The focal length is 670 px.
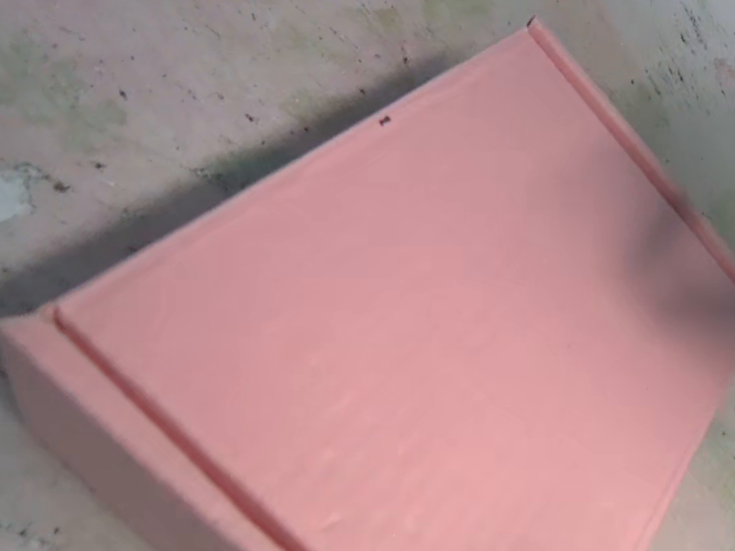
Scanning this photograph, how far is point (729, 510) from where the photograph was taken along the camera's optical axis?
19.6 cm

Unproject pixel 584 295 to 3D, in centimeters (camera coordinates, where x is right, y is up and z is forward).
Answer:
(5.2, -0.4, 15.8)

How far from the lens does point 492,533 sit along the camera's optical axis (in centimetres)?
11.7

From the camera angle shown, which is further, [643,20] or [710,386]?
[643,20]

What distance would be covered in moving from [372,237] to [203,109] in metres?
0.076

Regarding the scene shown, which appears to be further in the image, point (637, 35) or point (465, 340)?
point (637, 35)

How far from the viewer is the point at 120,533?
140 millimetres

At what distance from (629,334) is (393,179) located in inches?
2.53

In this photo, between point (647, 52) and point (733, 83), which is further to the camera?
point (733, 83)

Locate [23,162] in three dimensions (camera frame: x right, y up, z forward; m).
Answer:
(-0.070, 0.019, 0.177)

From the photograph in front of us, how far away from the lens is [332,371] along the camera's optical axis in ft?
0.410

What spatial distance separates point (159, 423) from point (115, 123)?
96mm

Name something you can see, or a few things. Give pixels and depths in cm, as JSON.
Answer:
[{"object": "box", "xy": [411, 420], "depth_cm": 12.5}]

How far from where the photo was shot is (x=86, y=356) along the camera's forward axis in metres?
0.114

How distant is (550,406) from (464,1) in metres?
0.174

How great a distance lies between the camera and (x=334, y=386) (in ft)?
0.405

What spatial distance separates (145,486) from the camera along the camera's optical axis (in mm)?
115

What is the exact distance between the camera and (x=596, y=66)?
28.5 centimetres
